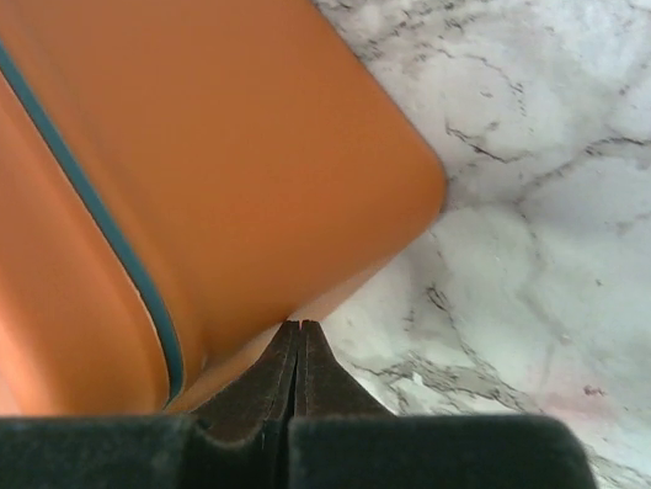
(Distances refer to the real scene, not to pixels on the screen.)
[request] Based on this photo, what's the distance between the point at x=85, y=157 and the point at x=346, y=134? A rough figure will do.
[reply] approx. 0.08m
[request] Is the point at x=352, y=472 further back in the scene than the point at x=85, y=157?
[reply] no
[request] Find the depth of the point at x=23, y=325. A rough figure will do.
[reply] approx. 0.10m
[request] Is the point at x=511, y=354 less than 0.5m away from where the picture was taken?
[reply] yes
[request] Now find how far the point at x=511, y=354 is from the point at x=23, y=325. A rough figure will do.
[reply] approx. 0.17m
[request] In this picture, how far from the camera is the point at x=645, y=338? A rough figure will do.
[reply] approx. 0.16m
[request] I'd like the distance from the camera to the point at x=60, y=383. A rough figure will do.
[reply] approx. 0.10m
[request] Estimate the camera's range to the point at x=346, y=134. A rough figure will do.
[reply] approx. 0.17m
